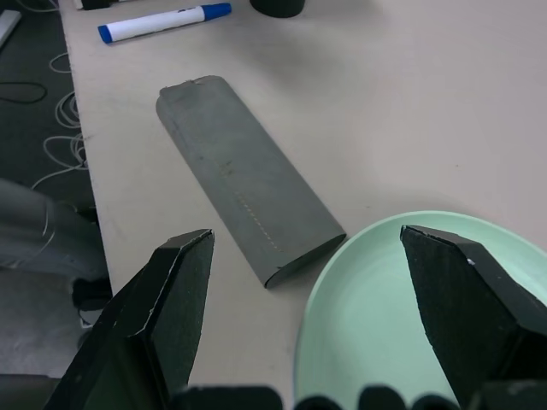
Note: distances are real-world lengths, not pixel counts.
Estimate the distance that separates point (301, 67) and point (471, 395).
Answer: 306 mm.
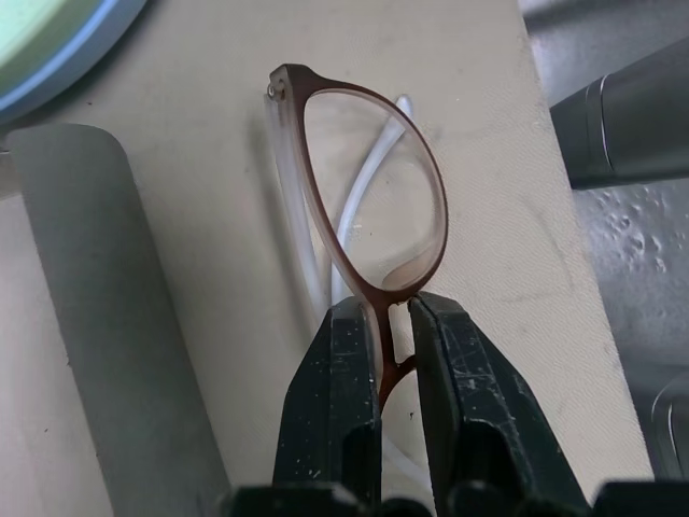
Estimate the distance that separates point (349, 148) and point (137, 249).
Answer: 71 mm.
